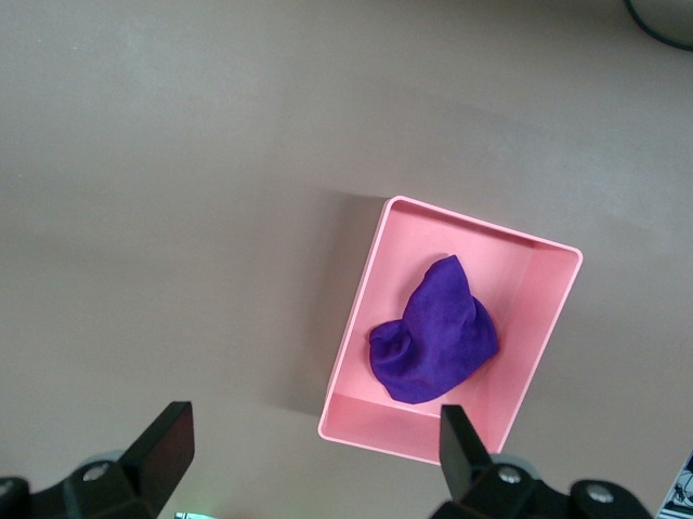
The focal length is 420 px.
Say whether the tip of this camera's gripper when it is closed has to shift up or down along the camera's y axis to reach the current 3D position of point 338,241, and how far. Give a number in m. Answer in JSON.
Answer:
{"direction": "up", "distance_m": 0.087}

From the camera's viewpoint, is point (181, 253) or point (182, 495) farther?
point (182, 495)

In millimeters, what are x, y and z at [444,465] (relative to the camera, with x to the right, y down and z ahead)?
(32, 69, 140)

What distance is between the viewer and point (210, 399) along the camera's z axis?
0.630 m

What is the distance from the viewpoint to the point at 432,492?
26.83 inches

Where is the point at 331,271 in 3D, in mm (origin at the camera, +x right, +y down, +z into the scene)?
(-24, 15, 589)

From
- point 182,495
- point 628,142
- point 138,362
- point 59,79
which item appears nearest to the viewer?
point 59,79

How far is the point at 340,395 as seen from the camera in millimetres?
634

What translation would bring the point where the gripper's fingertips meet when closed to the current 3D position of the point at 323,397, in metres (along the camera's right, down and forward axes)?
(-0.029, 0.147, 0.471)

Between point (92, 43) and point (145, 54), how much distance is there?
6.5 centimetres

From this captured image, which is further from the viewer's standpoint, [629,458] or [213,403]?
[629,458]

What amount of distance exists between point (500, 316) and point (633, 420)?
0.291m

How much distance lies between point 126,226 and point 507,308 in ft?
1.799

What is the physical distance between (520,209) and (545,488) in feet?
1.715

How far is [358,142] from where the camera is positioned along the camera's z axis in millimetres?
549

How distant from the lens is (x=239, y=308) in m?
0.597

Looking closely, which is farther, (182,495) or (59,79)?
(182,495)

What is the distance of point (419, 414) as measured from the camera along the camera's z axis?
64.4 centimetres

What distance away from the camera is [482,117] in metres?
0.547

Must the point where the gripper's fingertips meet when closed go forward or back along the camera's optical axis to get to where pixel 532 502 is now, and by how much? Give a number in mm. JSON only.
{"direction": "back", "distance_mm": 67}

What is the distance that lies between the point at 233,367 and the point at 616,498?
1.914ft

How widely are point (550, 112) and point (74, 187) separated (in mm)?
638

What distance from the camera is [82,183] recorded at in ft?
1.806

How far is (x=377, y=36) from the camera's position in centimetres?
52.0

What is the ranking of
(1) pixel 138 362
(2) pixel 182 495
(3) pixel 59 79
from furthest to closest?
(2) pixel 182 495
(1) pixel 138 362
(3) pixel 59 79

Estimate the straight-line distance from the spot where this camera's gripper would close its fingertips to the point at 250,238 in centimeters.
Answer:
43.7

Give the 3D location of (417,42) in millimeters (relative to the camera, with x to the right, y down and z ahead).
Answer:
(86, -275, 523)
